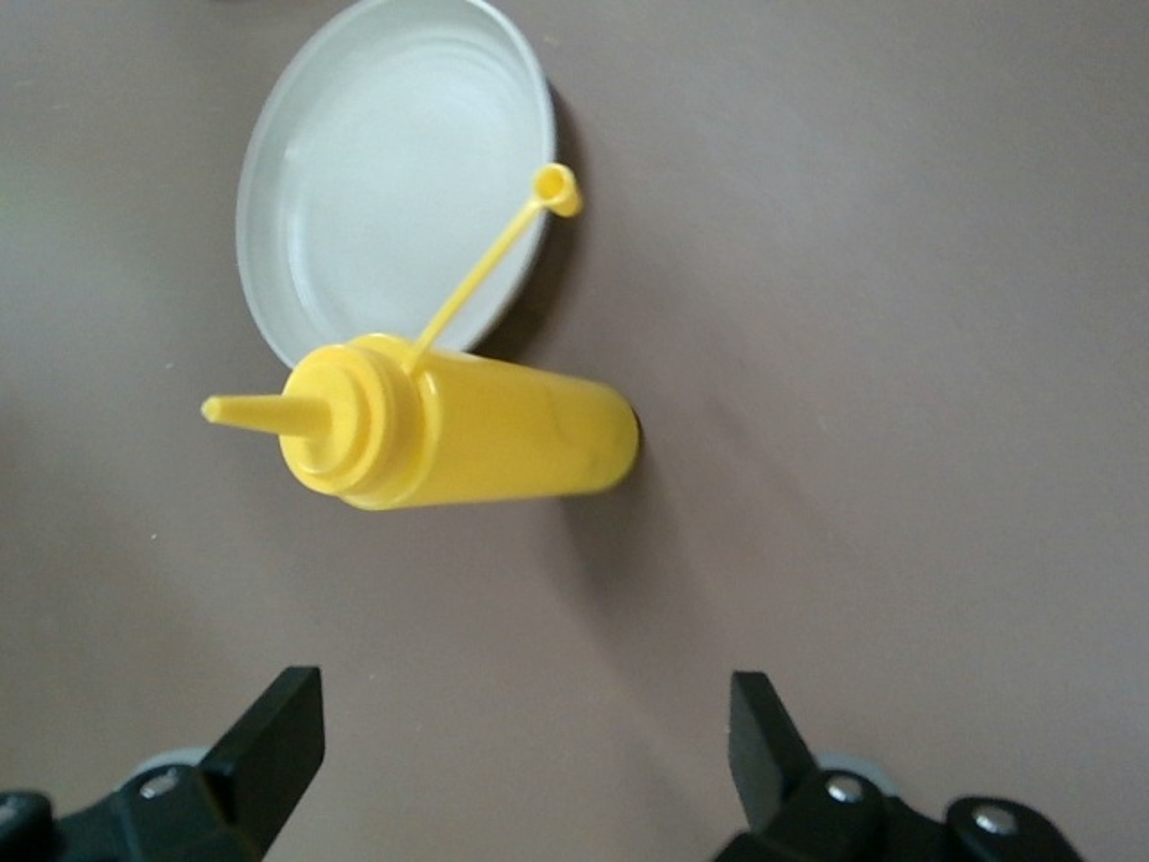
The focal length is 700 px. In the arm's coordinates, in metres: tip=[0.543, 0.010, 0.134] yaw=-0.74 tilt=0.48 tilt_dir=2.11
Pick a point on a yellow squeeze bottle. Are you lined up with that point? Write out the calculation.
Yellow squeeze bottle: pixel (385, 421)
Spot straight below the gripper: (697, 581)
Offset right in the picture ~ -0.032 m
Offset up in the picture ~ 0.063 m
Picture right, in the arm's axes = (cos(yaw), sin(yaw)) = (cos(-0.74), sin(-0.74)) = (0.738, -0.674)
Picture up, in the arm's axes = (-sin(yaw), cos(yaw)) = (0.674, 0.738)
Move = offset right * picture right + offset up * picture up = -0.032 * (0.738, -0.674) + 0.063 * (0.674, 0.738) = (0.019, 0.068) m
New position = tip + move = (0.543, 0.010) + (0.019, 0.068) = (0.562, 0.078) m
Length of the move = sqrt(0.019**2 + 0.068**2) = 0.071 m
Lined up (within 0.02 m)? 0.071 >= 0.02, so no
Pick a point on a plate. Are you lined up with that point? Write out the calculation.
Plate: pixel (404, 133)
Spot straight below the gripper: (697, 581)
Offset right in the picture ~ -0.147 m
Offset up in the picture ~ 0.215 m
Picture right, in the arm's axes = (cos(yaw), sin(yaw)) = (cos(-0.74), sin(-0.74)) = (0.738, -0.674)
Picture up, in the arm's axes = (-sin(yaw), cos(yaw)) = (0.674, 0.738)
Move = offset right * picture right + offset up * picture up = -0.147 * (0.738, -0.674) + 0.215 * (0.674, 0.738) = (0.036, 0.258) m
New position = tip + move = (0.543, 0.010) + (0.036, 0.258) = (0.579, 0.268) m
Length of the move = sqrt(0.036**2 + 0.258**2) = 0.260 m
Lined up (within 0.02 m)? 0.260 >= 0.02, so no
